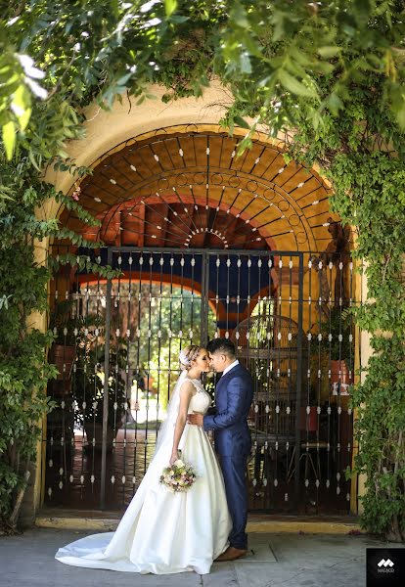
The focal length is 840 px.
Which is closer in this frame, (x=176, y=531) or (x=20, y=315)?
(x=176, y=531)

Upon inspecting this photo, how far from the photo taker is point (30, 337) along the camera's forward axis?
296 inches

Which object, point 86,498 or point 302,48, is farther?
point 86,498

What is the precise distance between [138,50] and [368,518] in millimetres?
4504

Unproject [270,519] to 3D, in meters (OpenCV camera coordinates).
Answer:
(0.64, 2.12, 7.91)

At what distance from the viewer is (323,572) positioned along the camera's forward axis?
20.9 feet

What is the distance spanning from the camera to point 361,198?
24.5 feet

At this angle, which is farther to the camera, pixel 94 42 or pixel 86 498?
pixel 86 498

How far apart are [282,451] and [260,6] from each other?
23.9 feet

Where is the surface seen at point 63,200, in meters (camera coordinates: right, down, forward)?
(-1.25, -0.84, 7.56)

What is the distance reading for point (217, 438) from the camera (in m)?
6.73

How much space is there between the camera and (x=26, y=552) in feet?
22.2

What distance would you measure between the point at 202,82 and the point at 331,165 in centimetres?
311

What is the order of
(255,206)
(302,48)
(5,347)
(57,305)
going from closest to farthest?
(302,48) → (5,347) → (57,305) → (255,206)

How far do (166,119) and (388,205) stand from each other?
2.34m

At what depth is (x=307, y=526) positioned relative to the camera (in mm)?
7770

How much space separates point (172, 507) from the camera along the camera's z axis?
20.9 feet

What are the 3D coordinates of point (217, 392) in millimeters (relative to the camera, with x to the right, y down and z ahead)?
(122, 798, 6773)

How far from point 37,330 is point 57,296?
1.24m

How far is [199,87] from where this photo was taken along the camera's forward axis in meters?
5.02

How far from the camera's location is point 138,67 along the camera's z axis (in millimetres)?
4715

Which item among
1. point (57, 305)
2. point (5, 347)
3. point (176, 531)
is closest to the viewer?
point (176, 531)

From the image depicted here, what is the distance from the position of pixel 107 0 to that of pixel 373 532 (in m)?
4.96
